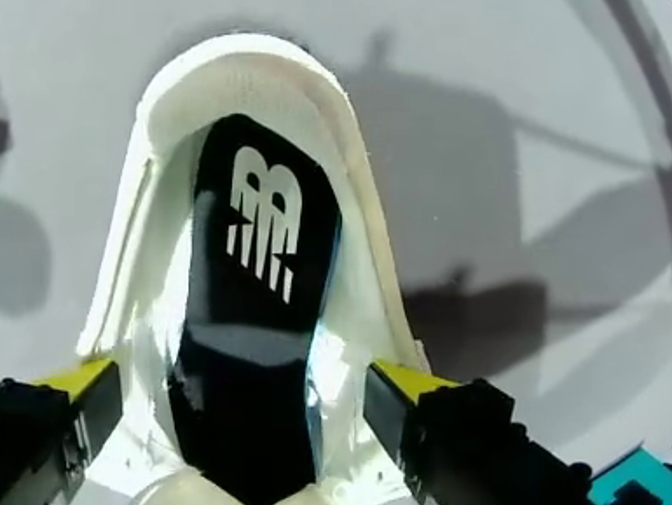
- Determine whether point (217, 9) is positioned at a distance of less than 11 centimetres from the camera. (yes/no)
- No.
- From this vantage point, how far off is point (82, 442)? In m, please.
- 0.062 metres.
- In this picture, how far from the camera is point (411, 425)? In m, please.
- 0.078 metres.
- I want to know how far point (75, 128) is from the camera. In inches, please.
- 6.0 inches.
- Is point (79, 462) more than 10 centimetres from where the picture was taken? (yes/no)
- No.
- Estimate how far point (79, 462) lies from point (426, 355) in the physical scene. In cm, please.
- 19.6 centimetres.
